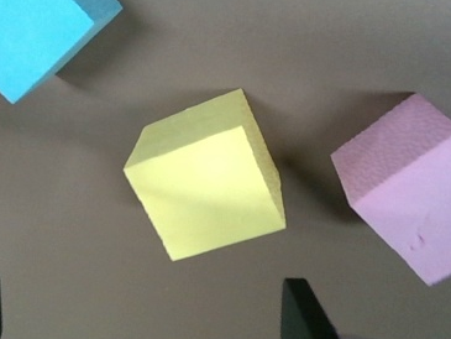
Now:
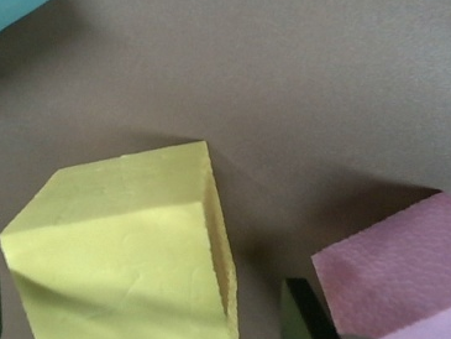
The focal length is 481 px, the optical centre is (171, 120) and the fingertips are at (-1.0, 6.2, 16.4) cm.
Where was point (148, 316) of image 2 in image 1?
[223, 203]
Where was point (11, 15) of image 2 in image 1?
[97, 31]
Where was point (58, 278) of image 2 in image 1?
[164, 189]
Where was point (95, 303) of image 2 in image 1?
[188, 200]
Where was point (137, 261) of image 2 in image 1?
[209, 170]
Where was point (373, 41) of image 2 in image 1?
out of view
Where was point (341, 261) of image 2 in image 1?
[349, 153]
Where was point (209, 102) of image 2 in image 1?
[239, 61]
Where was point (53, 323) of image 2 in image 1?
[165, 217]
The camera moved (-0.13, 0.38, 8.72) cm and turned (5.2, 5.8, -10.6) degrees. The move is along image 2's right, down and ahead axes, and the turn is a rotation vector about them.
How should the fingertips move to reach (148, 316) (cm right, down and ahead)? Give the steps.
In image 1: (223, 203)
Lens distortion: small
Without the rotation = (223, 203) rotated by (-5.2, -5.8, 10.6) degrees = (154, 252)
Parallax in y = 252 - 316 = -64 px
Pixels from centre = 252 - 120 = 132 px
Depth = (focal length · move down - pixels from centre · move ahead) / parallax = (481 · 0.38 - 132 · 8.72) / (-64) = (182.78 - 1151.04) / (-64) = -968.26 / (-64) = 15.1 cm
Right of the camera = (x - centre x) · depth / focal length = (148 - 171) · 15.1 / 481 = -0.7 cm
Down from the camera = (y - centre y) · depth / focal length = (316 - 120) · 15.1 / 481 = 6.2 cm
Offset = (right, down, depth) - fingertips = (-0.7, 6.2, 15.1) - (-1.0, 6.2, 16.4) = (0.3, 0.0, -1.3) cm
Between the fingers? yes
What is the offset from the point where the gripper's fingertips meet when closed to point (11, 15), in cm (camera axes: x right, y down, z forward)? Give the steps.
In image 1: (97, 31)
Lens distortion: small
Without the rotation = (97, 31) rotated by (-5.2, -5.8, 10.6) degrees = (62, 57)
Parallax in x = 62 - 11 = 51 px
Pixels from centre = 62 - 171 = -109 px
Depth = (focal length · move right - pixels from centre · move ahead) / parallax = (481 · (-0.13) - (-109) · 8.72) / 51 = (-62.53 - (-950.48)) / 51 = 887.95 / 51 = 17.4 cm
Right of the camera = (x - centre x) · depth / focal length = (11 - 171) · 17.4 / 481 = -5.8 cm
Down from the camera = (y - centre y) · depth / focal length = (15 - 120) · 17.4 / 481 = -3.8 cm
Offset = (right, down, depth) - fingertips = (-5.8, -3.8, 17.4) - (-1.0, 6.2, 16.4) = (-4.8, -10.0, 1.0) cm
Between the fingers? no
